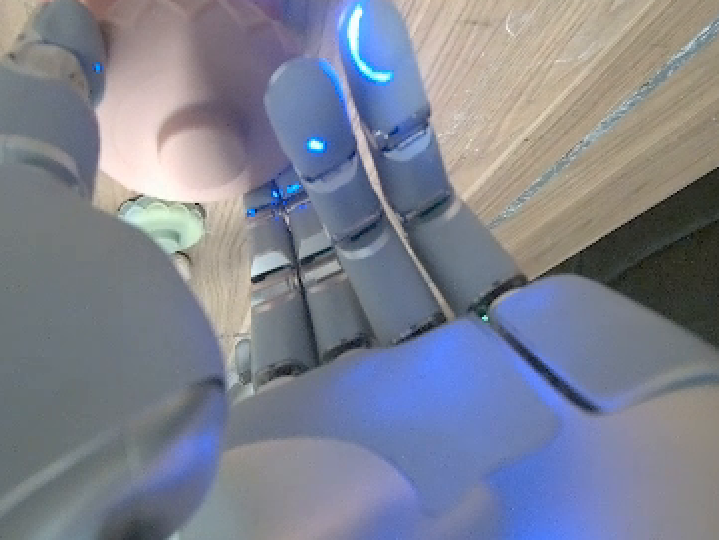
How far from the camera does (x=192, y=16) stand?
113 millimetres

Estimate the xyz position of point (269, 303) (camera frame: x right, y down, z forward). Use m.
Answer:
(-0.027, 0.009, 0.131)

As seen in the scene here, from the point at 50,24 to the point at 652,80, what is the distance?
38.8 centimetres

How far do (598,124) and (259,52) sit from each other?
34.9cm

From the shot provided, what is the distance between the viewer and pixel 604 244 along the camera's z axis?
2.209 ft

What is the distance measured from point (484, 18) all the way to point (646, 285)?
512mm

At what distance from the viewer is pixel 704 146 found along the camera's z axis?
0.469m

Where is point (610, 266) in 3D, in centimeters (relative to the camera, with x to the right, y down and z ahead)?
(36.2, -0.7, 66.8)

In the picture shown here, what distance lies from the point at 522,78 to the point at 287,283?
24.2cm

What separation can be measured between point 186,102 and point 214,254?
0.311 metres

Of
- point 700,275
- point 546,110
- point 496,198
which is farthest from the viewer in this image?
point 700,275

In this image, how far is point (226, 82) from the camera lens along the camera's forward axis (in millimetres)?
119

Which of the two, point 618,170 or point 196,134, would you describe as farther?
point 618,170

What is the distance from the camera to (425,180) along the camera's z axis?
0.369ft

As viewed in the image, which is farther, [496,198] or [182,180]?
[496,198]

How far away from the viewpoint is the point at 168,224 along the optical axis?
1.019ft

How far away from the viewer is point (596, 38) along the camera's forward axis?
0.930 ft

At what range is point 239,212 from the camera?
358mm

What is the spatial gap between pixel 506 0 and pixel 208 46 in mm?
188

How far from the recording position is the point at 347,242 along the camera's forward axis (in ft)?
0.379

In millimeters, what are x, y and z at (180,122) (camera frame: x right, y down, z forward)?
(-48, -36, 114)

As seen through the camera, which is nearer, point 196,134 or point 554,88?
point 196,134

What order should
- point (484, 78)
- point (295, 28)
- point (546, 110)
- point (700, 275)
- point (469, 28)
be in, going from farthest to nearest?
point (700, 275), point (546, 110), point (484, 78), point (469, 28), point (295, 28)
